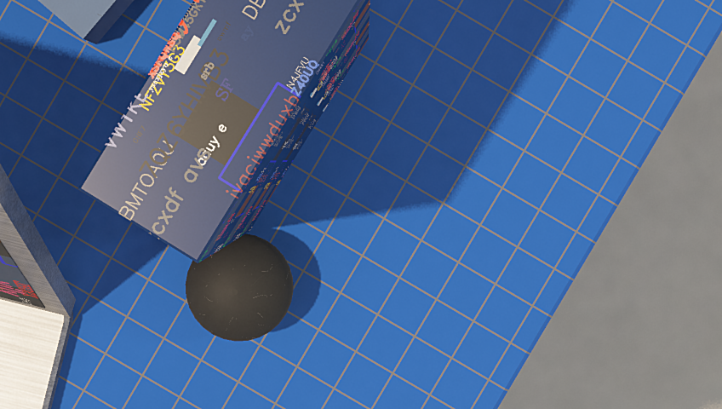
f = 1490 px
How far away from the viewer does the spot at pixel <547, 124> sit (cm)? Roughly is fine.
The distance from the camera to the spot at pixel <547, 124> is 62cm.

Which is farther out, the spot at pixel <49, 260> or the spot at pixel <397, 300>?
Of the spot at pixel <49, 260> and the spot at pixel <397, 300>, the one sitting further away is the spot at pixel <397, 300>.

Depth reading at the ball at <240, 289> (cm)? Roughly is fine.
The distance between the lens and the ball at <240, 289> is 58cm.

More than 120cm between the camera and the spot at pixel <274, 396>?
nope

